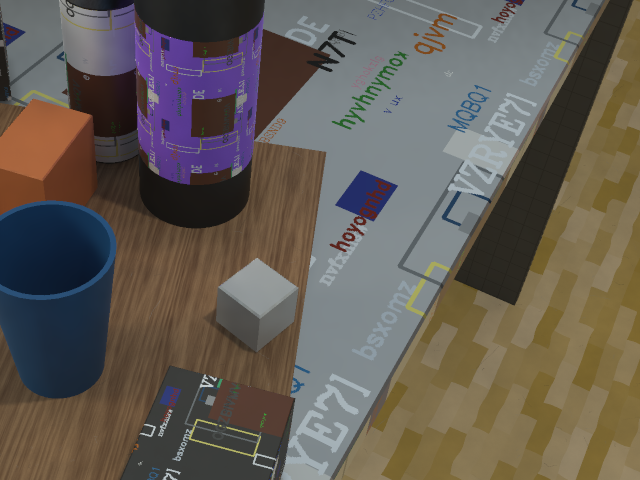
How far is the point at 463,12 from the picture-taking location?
89.3 cm

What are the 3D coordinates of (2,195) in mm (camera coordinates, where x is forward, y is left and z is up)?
(614, 195, 27)

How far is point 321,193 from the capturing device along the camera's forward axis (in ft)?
2.324

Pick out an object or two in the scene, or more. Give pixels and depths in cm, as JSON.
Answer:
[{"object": "cube", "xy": [256, 304], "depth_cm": 58.4}]

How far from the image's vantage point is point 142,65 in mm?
593

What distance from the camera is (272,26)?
84.5cm

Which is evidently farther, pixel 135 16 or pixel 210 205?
pixel 210 205

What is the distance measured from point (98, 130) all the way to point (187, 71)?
0.126 meters

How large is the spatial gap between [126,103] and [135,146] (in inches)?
1.64

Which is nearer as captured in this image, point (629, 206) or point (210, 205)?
point (210, 205)

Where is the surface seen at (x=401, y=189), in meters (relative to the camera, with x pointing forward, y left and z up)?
(0.720, -0.059, 0.037)

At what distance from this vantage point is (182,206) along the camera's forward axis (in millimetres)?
654

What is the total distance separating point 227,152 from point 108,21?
108 millimetres

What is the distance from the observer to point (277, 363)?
59.8 centimetres

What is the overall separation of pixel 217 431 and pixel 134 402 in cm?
10.0

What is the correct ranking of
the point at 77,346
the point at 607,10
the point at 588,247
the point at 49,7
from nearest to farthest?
the point at 77,346, the point at 49,7, the point at 607,10, the point at 588,247

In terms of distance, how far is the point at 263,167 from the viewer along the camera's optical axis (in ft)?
2.357

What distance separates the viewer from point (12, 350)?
0.540m
